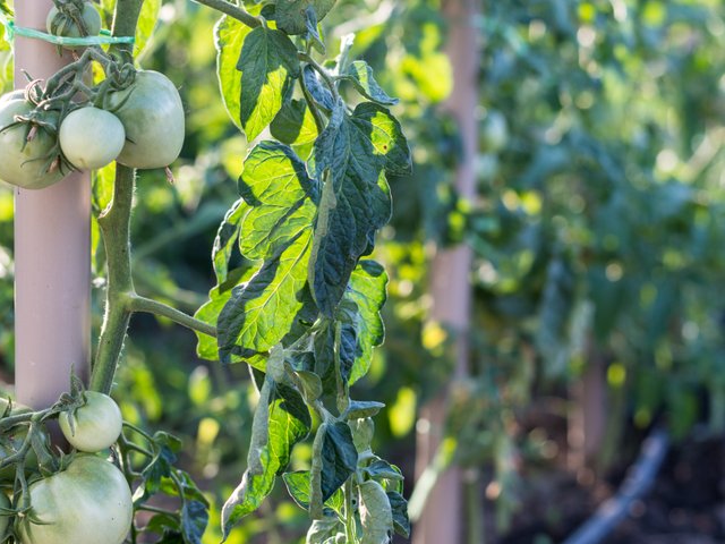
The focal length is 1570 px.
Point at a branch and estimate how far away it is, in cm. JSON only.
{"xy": [170, 314], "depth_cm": 100.7}
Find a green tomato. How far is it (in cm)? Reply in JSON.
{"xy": [78, 515], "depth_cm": 92.7}
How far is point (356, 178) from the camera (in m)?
0.926
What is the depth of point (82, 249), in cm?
103.0
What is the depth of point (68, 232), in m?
1.019
